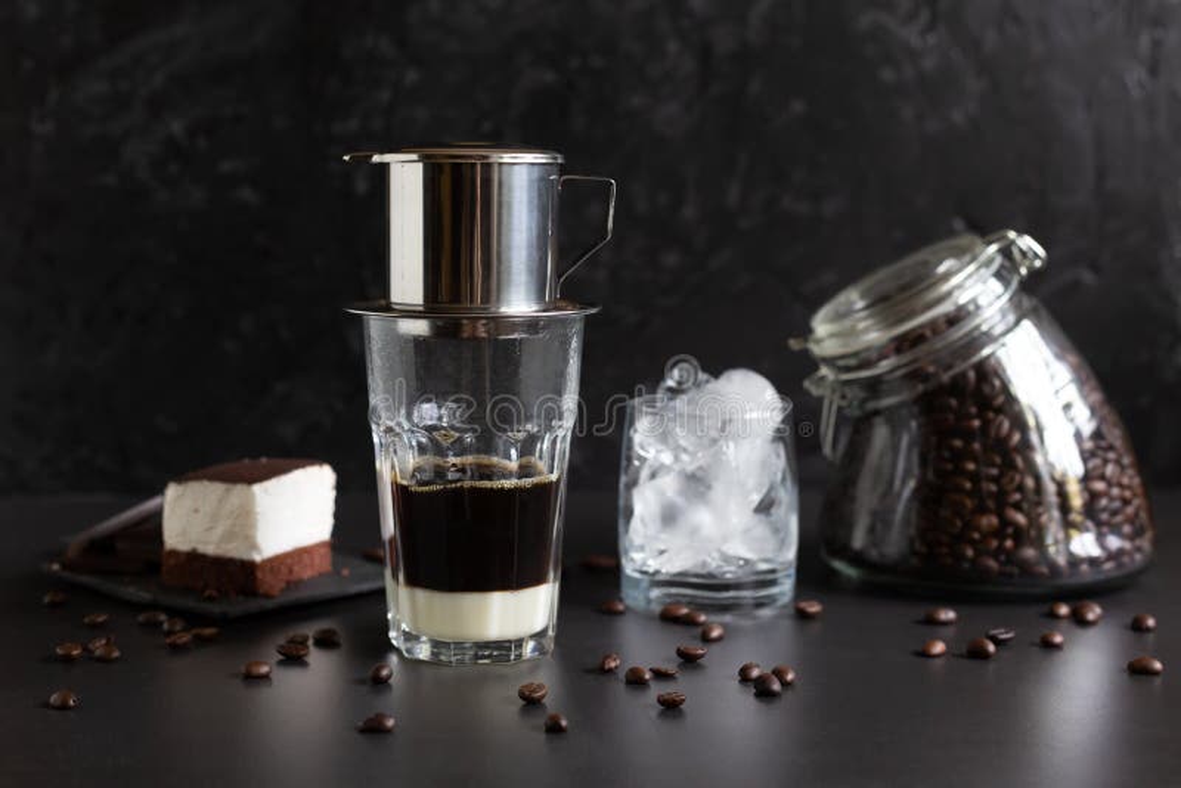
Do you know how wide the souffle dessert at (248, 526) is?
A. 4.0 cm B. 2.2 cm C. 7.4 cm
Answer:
C.
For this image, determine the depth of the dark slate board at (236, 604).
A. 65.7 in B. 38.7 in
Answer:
B.
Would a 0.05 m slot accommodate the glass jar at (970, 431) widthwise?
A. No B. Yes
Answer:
A.
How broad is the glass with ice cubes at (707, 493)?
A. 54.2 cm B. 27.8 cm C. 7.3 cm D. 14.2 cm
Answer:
C.
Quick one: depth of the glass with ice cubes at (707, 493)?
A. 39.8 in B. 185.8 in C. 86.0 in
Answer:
A.
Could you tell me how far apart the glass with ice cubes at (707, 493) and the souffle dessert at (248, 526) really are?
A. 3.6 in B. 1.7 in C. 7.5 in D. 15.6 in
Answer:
C.
